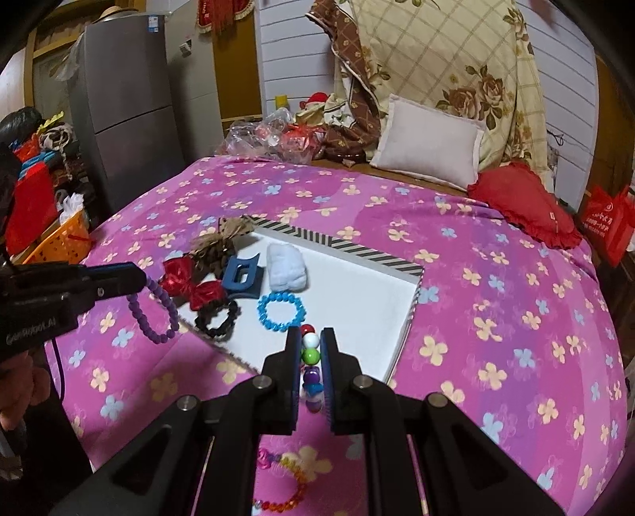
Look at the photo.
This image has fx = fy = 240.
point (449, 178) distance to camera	0.694 m
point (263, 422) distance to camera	0.066 m
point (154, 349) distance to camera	0.269 m
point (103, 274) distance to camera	0.116 m
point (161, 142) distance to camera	1.122 m
